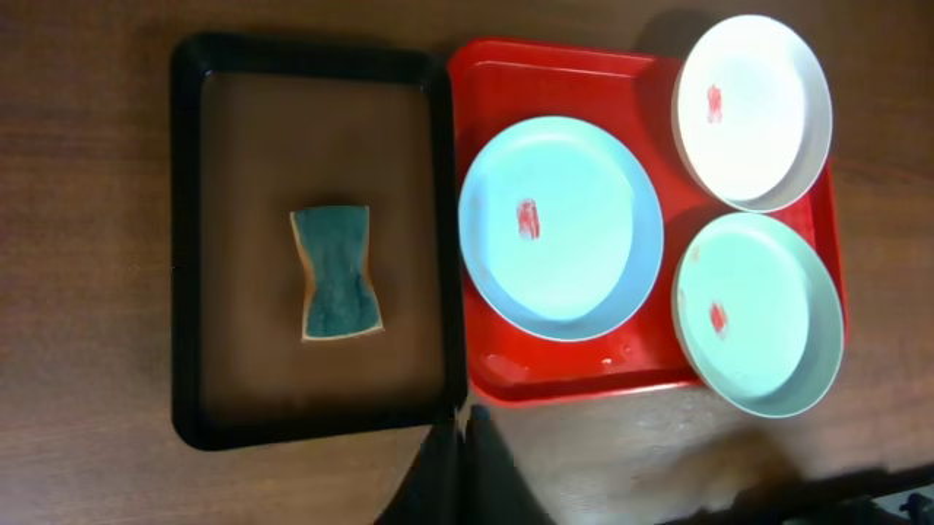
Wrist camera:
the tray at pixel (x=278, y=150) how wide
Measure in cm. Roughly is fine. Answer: I'd put it at 19cm.
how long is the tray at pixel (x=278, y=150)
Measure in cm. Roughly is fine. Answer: It's about 28cm long.
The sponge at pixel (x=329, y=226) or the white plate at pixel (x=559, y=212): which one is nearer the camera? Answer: Going with the sponge.
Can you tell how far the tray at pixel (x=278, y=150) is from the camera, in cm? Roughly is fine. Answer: I'd estimate 35cm.
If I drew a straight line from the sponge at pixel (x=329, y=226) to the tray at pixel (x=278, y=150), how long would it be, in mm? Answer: I'd say 79mm.
